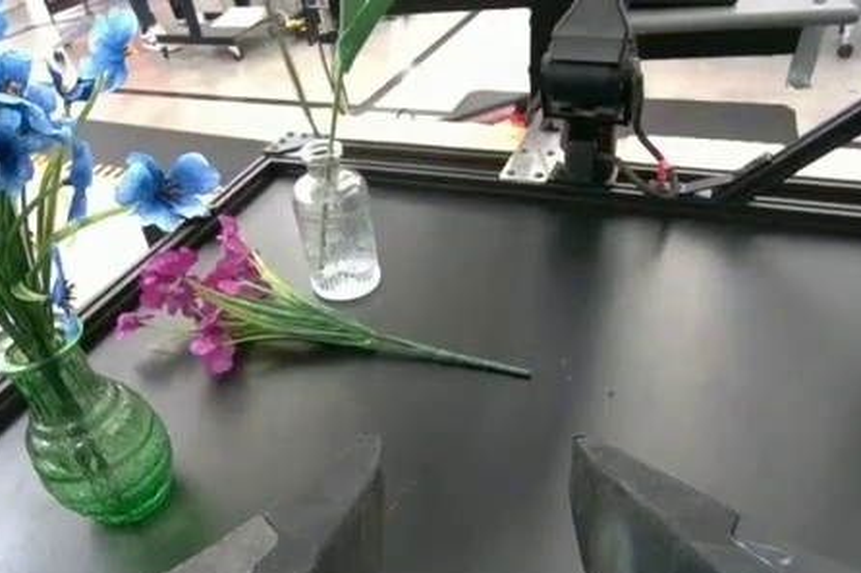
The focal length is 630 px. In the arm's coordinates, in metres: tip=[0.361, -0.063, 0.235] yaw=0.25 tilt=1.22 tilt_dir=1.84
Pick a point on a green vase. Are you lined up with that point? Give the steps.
Green vase: at (97, 435)
Where the gripper would land if lowered vertically: below the image
Gap right in the image: about -0.200 m
Gap up in the image: about 0.166 m
Image right, in the arm's axes = (cos(yaw), sin(yaw)) = (cos(0.25), sin(0.25)) = (0.969, 0.247)
Image up, in the arm's axes = (-sin(yaw), cos(yaw)) = (-0.247, 0.969)
Move = gap right * image right + gap up * image up = -0.200 * (0.969, 0.247) + 0.166 * (-0.247, 0.969) = (-0.235, 0.111) m
Target = tip + move = (0.361, -0.063) + (-0.235, 0.111) = (0.126, 0.048) m
Distance to move = sqrt((-0.235)^2 + 0.111^2) = 0.260 m
Lined up (within 0.02 m)? 0.260 >= 0.02, so no
